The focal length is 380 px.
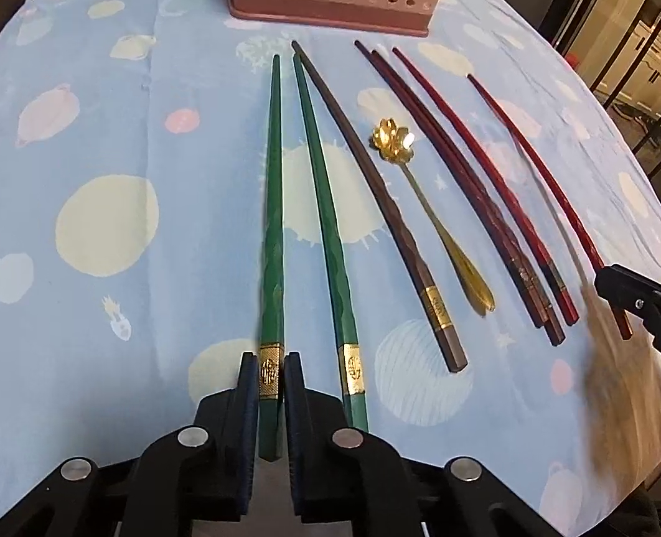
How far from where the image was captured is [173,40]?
21.9 centimetres

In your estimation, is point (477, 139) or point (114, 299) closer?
point (114, 299)

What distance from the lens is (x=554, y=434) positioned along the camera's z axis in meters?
0.16

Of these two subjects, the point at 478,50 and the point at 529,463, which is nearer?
the point at 529,463

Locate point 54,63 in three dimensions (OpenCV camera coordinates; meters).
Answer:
(-0.187, -0.147, 0.188)

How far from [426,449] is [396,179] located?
0.14m

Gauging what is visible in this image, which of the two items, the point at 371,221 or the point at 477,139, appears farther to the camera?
the point at 477,139

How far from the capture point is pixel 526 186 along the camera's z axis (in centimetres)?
23.4

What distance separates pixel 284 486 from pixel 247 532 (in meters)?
0.02

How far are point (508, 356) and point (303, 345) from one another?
10.2 cm

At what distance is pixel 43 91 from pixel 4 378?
0.18 m

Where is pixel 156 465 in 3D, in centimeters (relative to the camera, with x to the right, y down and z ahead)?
(-3.0, 3.6, 5.7)

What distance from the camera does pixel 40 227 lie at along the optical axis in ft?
0.46

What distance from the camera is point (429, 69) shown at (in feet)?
0.90

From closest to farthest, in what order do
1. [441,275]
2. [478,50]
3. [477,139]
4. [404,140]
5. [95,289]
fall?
1. [95,289]
2. [441,275]
3. [404,140]
4. [477,139]
5. [478,50]

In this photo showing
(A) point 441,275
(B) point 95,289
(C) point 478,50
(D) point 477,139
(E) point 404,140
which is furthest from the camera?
(C) point 478,50

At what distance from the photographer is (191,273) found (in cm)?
15.0

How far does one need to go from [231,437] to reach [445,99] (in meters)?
0.27

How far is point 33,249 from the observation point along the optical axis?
133 mm

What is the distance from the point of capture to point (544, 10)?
87.3 cm

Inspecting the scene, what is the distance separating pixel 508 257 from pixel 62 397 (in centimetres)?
22.1

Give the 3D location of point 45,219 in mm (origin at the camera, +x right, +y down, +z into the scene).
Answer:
(-131, -23, 141)

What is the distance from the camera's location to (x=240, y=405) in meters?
0.08
